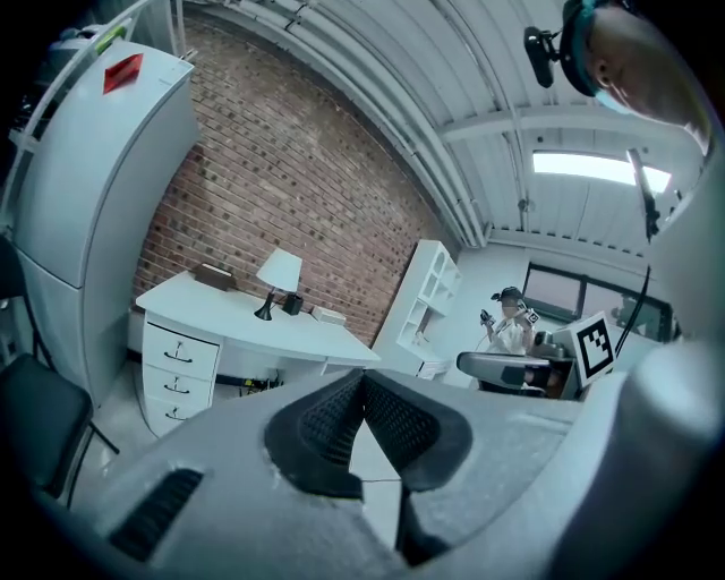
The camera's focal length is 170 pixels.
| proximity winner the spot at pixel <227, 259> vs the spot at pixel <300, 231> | The spot at pixel <227, 259>. |
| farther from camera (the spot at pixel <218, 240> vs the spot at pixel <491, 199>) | The spot at pixel <491, 199>. |
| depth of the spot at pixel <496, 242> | 245 cm. |
